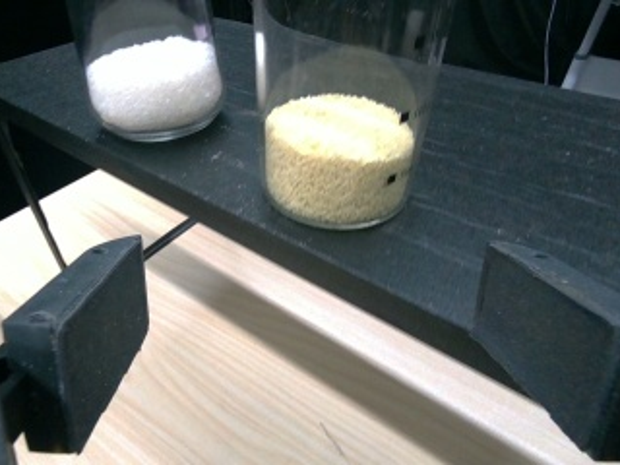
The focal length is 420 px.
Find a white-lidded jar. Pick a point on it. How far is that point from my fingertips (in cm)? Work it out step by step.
Where the fingertips would meet: pixel (305, 256), depth ≈ 11.2 cm
White-lidded jar: pixel (146, 49), depth ≈ 17.1 cm
Forward = object depth - fingertip depth = 17.1 - 11.2 = 5.9 cm
Right of the fingertips ≈ -6.0 cm
Down from the fingertips ≈ -8.1 cm
Straight-line distance = √(forward² + right² + down²) = √(5.9² + (-6.0)² + (-8.1)²) = 11.7 cm
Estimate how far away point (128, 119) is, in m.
0.187
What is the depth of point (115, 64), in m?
0.176
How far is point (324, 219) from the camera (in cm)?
14.6
